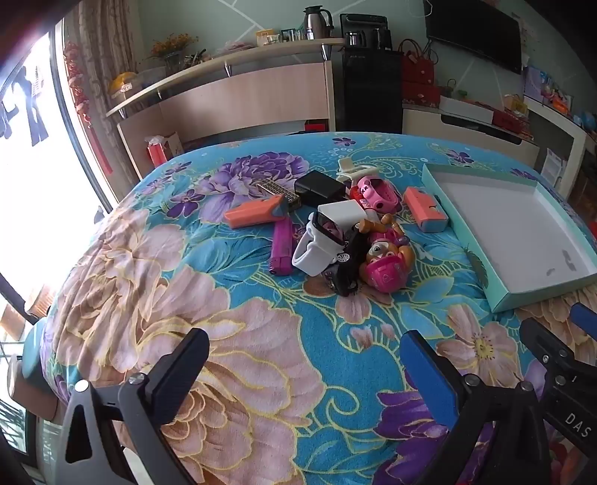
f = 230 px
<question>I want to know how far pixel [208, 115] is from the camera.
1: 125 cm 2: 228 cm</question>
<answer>1</answer>
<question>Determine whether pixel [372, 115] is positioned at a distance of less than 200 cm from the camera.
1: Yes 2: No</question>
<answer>1</answer>
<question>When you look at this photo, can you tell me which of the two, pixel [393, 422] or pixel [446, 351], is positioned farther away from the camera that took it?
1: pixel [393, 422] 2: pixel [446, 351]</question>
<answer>2</answer>
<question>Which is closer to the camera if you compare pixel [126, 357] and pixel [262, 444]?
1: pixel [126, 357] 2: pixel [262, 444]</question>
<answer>2</answer>
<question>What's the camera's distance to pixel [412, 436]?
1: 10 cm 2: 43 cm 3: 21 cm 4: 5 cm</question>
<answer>1</answer>
